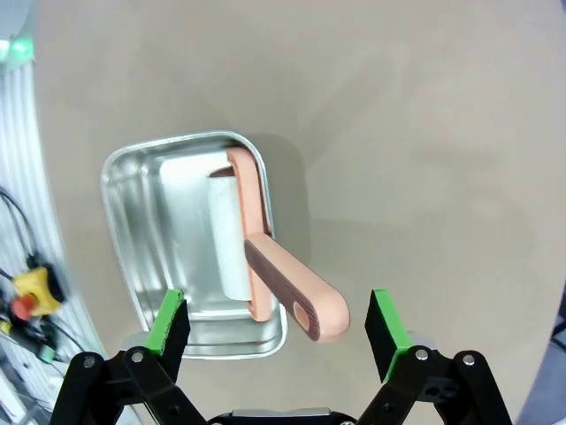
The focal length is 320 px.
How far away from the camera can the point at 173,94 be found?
0.255 m

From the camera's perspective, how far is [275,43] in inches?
9.51

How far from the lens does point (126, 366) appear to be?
0.083 meters

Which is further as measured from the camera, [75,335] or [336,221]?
[75,335]

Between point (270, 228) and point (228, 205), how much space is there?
0.036 metres

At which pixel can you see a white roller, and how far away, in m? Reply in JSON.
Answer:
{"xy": [225, 234], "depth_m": 0.241}

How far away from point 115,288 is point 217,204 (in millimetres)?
176

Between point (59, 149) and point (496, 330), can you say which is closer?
point (59, 149)

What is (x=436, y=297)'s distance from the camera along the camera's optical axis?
29.8cm

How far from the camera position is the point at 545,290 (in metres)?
0.294

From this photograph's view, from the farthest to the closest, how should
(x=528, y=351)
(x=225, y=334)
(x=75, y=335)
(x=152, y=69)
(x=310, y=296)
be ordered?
(x=75, y=335)
(x=528, y=351)
(x=225, y=334)
(x=152, y=69)
(x=310, y=296)

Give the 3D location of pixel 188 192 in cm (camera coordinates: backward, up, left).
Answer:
(-27.8, 2.3, 8.6)

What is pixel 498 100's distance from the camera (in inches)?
9.58

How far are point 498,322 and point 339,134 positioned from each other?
0.289 m

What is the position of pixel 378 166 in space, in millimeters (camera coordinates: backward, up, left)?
(-267, 45, -82)

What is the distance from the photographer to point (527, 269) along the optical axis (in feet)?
0.942

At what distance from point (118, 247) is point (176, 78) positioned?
153mm

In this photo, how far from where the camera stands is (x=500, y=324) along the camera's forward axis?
0.306 m
